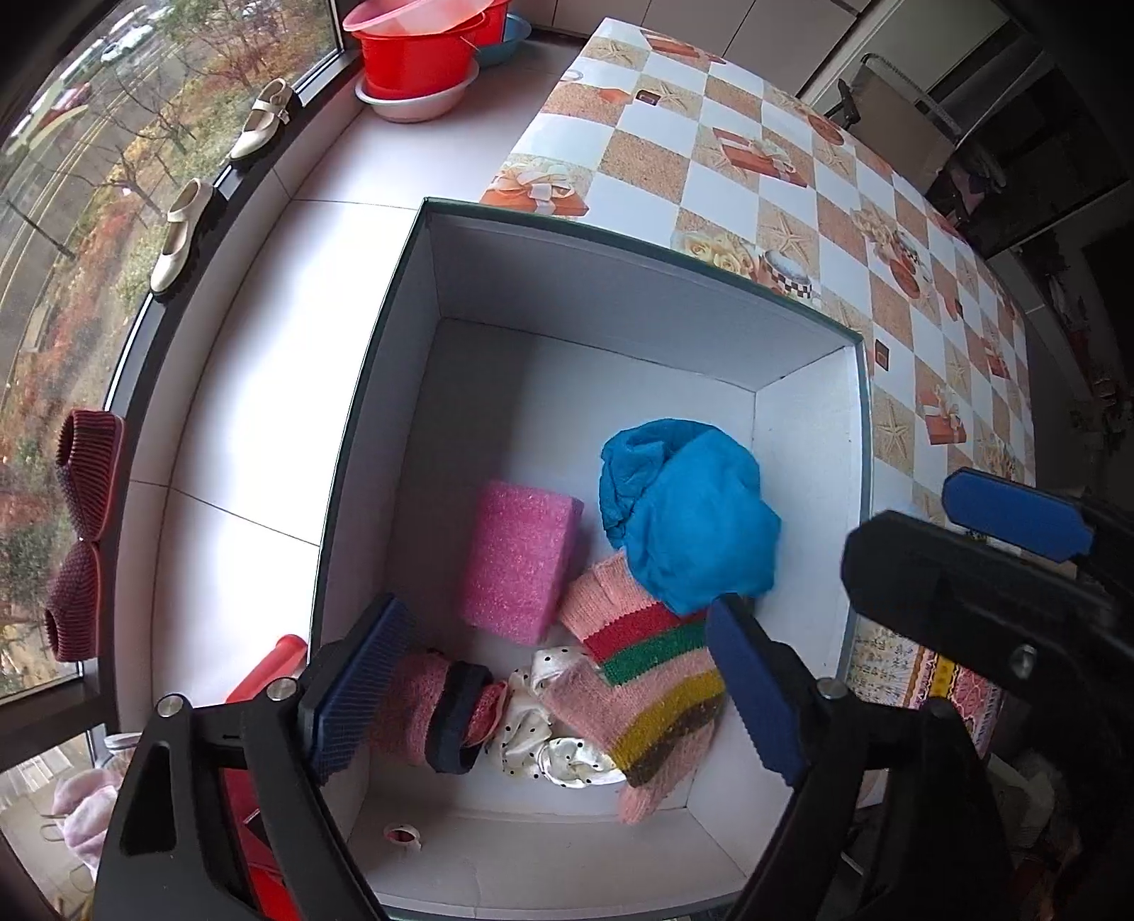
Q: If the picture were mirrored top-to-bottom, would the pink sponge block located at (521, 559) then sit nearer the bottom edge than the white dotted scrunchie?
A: Yes.
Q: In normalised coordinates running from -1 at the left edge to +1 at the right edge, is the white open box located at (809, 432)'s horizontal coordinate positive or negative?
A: Positive.
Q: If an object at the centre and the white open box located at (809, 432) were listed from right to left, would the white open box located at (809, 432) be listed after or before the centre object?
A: Before.
